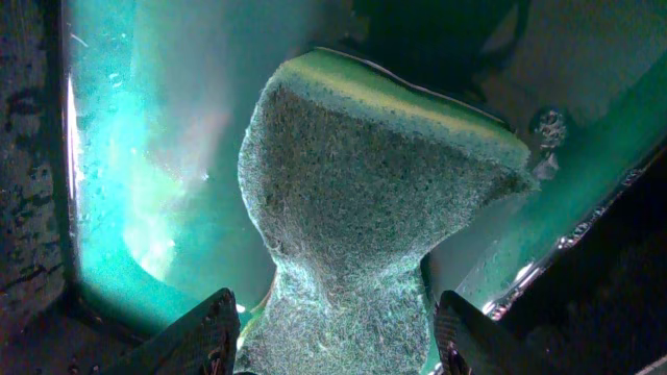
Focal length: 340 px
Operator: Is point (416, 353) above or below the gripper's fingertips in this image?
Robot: below
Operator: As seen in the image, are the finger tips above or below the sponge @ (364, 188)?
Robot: below
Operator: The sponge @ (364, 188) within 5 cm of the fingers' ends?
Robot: yes
